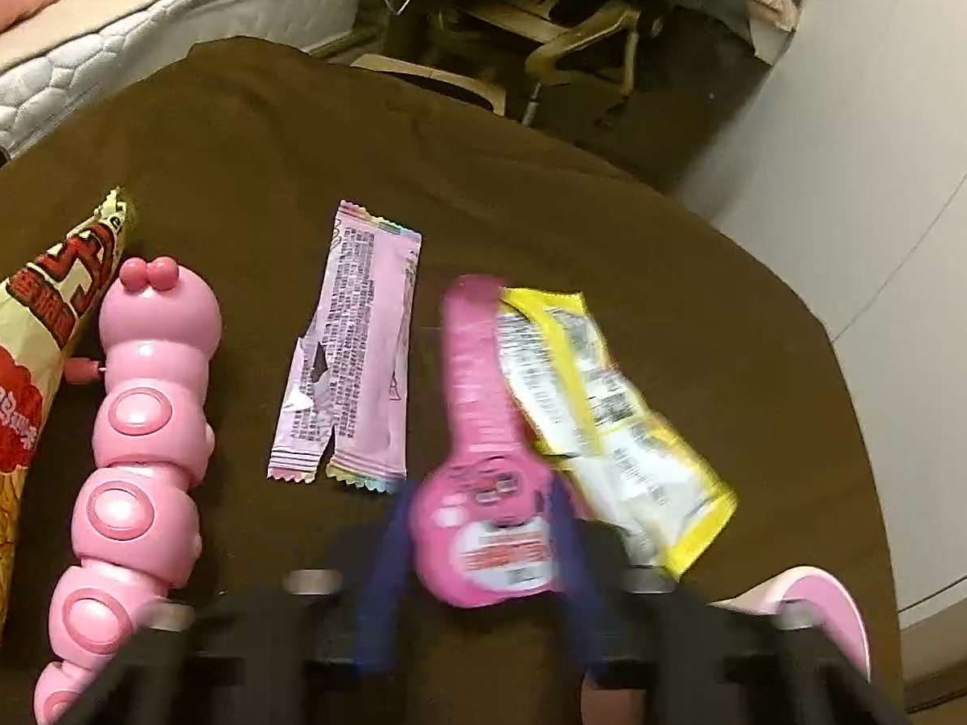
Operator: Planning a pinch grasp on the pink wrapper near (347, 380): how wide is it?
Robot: 3.6 cm
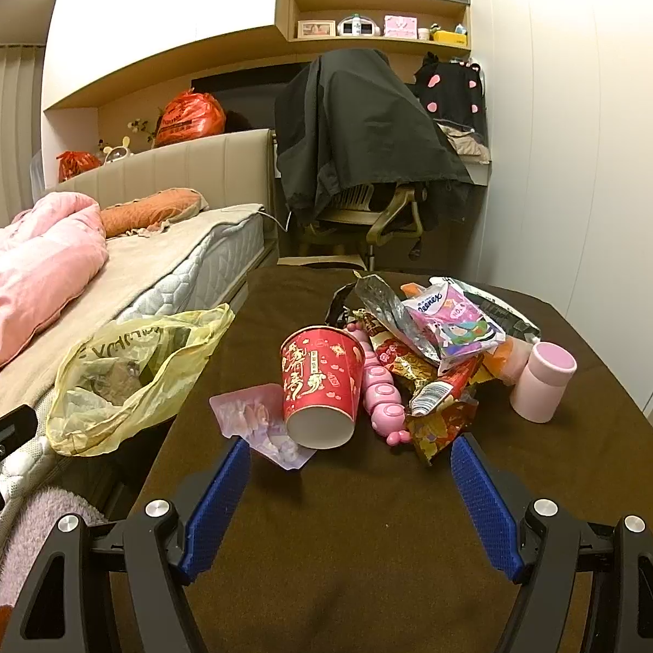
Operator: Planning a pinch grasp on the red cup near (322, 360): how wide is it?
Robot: 5.8 cm
